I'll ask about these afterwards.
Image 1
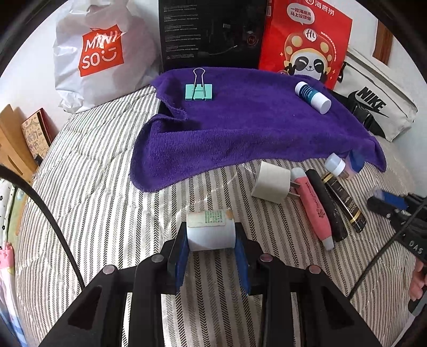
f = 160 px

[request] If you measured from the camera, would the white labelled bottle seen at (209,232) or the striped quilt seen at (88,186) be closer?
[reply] the white labelled bottle
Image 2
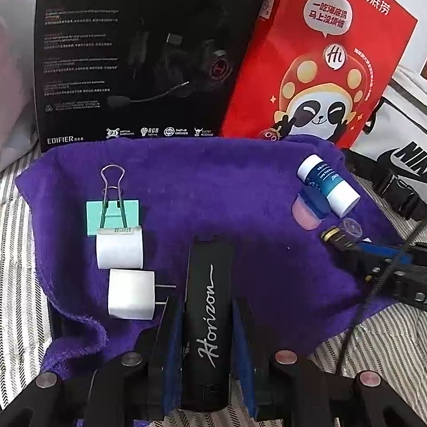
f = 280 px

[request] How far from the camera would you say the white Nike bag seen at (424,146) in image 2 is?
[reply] 32.9 centimetres
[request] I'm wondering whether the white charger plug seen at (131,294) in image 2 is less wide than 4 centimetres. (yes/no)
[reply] yes
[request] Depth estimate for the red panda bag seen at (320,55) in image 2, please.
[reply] 24.8 centimetres
